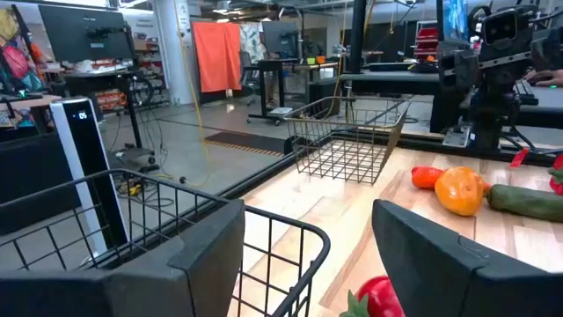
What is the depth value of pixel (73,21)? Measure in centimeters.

226.8

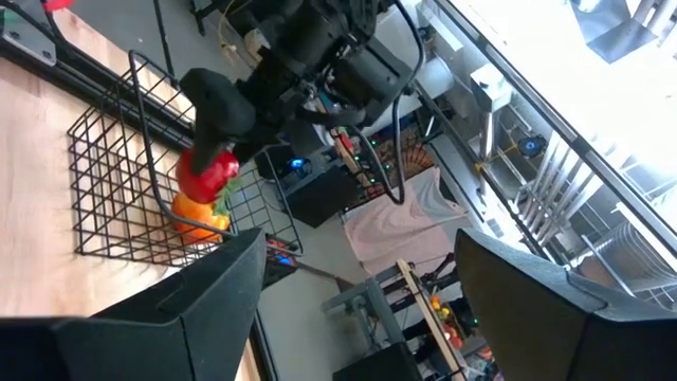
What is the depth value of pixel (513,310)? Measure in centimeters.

7.9

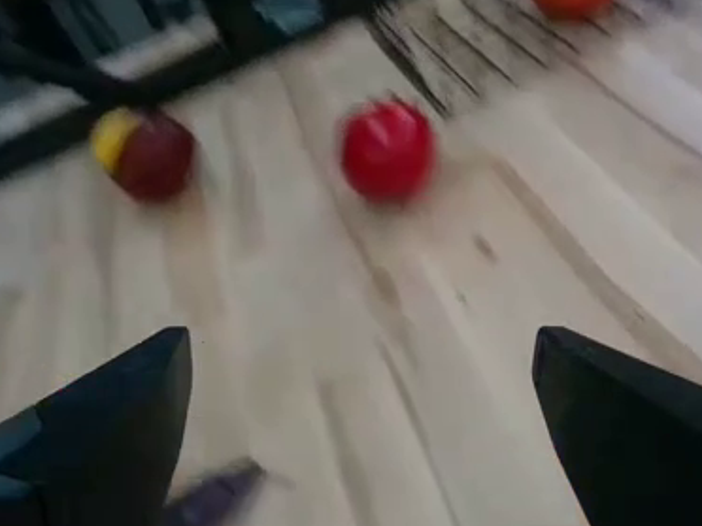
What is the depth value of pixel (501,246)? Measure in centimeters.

38.3

